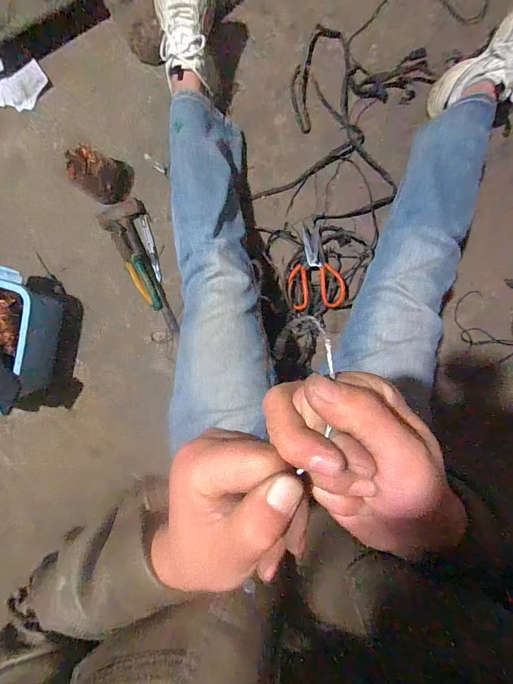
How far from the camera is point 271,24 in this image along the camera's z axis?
714mm

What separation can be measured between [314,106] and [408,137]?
0.689ft

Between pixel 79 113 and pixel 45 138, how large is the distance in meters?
0.097

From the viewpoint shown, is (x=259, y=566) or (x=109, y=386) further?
(x=109, y=386)

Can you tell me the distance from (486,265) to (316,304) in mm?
370

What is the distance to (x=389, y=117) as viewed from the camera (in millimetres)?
711

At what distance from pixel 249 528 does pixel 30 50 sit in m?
1.033

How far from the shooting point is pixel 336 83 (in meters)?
0.710

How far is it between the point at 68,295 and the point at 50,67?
19.41 inches

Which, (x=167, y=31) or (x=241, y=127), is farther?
(x=241, y=127)

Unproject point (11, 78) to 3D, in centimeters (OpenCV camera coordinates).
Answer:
(-54.0, -58.0, 74.5)

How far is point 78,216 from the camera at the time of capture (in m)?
0.780

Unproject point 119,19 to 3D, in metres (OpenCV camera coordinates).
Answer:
(-0.281, -0.660, 0.693)

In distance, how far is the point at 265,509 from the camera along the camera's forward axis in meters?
0.145

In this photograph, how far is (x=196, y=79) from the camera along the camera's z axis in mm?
623

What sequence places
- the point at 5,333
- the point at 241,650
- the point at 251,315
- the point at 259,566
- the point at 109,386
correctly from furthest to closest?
the point at 109,386
the point at 5,333
the point at 251,315
the point at 241,650
the point at 259,566

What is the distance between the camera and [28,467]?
2.956 ft

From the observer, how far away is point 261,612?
0.665ft

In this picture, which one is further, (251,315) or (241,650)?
(251,315)

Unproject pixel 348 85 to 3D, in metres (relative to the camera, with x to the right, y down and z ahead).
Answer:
(0.193, -0.537, 0.709)

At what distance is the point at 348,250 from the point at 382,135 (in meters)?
0.252

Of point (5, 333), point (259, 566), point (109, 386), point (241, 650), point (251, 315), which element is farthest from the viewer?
point (109, 386)

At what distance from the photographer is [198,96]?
635 millimetres
